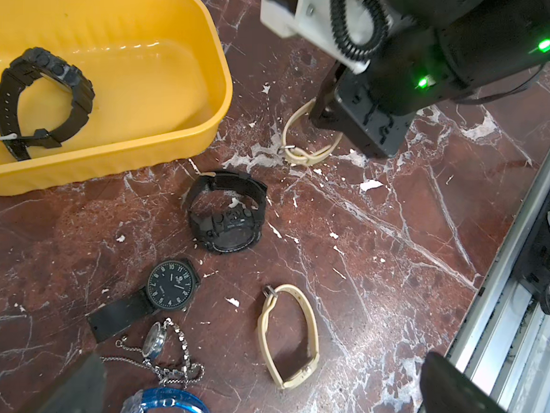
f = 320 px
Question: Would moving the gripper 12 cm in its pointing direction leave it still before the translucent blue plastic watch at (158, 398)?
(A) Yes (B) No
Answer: B

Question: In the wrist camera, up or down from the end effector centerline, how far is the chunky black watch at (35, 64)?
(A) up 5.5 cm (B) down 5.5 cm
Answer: A

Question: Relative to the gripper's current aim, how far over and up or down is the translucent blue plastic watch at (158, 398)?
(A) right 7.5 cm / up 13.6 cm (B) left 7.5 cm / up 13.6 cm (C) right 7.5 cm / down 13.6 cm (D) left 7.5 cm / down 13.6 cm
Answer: D

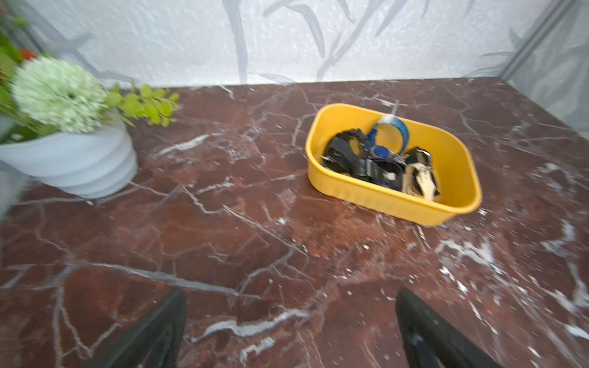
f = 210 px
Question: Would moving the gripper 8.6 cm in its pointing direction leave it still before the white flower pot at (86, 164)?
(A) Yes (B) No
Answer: A

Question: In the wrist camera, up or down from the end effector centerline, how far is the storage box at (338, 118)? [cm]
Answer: Up 1.5 cm.

